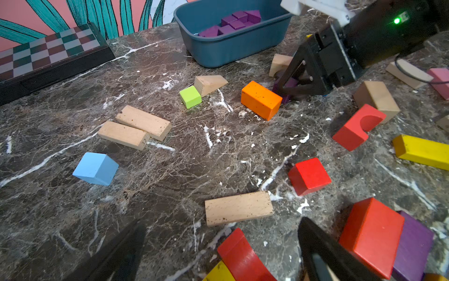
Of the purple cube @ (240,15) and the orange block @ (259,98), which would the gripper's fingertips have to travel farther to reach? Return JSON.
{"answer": "purple cube"}
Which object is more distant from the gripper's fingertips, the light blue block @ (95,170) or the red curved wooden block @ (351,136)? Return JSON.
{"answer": "red curved wooden block"}
